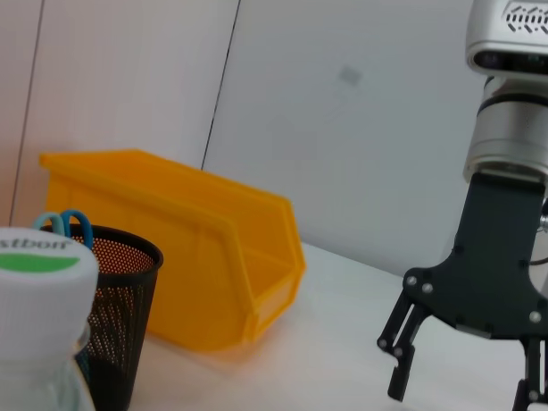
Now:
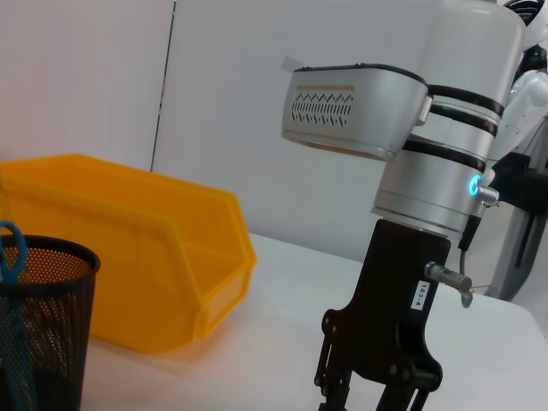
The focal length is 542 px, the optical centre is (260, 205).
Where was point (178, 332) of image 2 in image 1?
[229, 333]
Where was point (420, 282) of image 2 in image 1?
moved
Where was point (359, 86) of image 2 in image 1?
moved
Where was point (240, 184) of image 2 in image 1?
[289, 191]
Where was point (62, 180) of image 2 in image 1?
[123, 175]
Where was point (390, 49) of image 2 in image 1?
[453, 64]
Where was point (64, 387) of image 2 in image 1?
[120, 377]
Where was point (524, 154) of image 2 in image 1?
out of view
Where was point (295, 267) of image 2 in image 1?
[342, 278]
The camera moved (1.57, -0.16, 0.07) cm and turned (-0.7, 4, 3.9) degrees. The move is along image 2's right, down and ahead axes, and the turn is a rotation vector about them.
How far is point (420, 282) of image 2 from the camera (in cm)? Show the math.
Match in image 1: it moved, so can't triangulate
Depth by eye: about 29.9 cm
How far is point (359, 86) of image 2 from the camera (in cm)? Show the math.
Match in image 1: it moved, so can't triangulate
Depth by eye: about 27.6 cm
